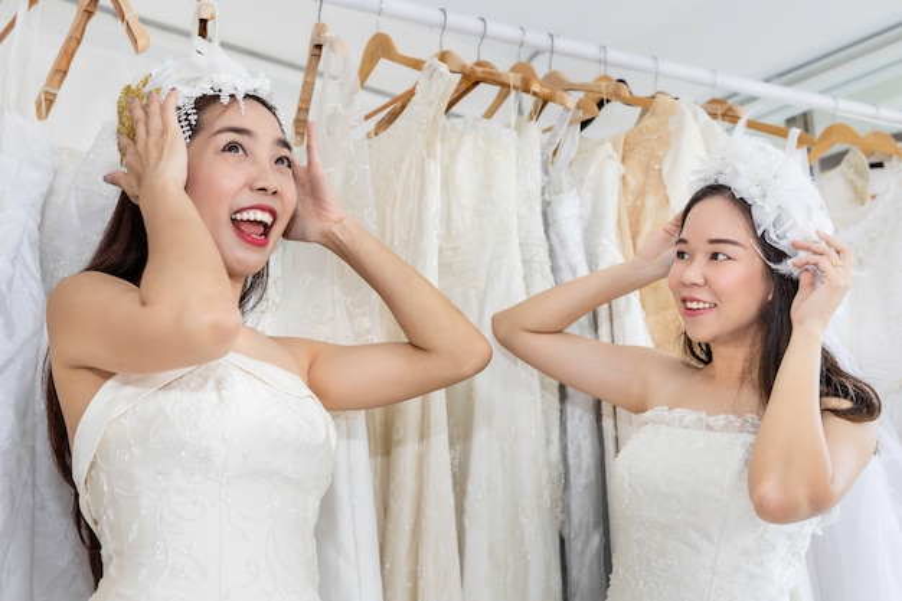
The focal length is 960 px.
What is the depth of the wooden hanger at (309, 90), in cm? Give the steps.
Edges: (322, 22), (296, 146)
Real size ≈ 24.2 cm
Apparent size = √((322 − 296)² + (146 − 22)²) = 127 px
Depth = focal length × real size ÷ apparent size = 960 × 24.2 ÷ 127 = 182.9 cm
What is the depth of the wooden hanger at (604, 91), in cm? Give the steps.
Edges: (551, 88), (653, 97)
Real size ≈ 21.8 cm
Apparent size = √((653 − 551)² + (97 − 88)²) = 102 px
Depth = focal length × real size ÷ apparent size = 960 × 21.8 ÷ 102 = 205.2 cm
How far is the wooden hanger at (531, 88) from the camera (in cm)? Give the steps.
Edges: (490, 104), (573, 108)
Real size ≈ 16.9 cm
Apparent size = √((573 − 490)² + (108 − 104)²) = 83 px
Depth = focal length × real size ÷ apparent size = 960 × 16.9 ÷ 83 = 195.5 cm
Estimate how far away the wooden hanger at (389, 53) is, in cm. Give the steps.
Edges: (360, 62), (425, 62)
Real size ≈ 13.0 cm
Apparent size = 425 − 360 = 65 px
Depth = focal length × real size ÷ apparent size = 960 × 13.0 ÷ 65 = 192.0 cm
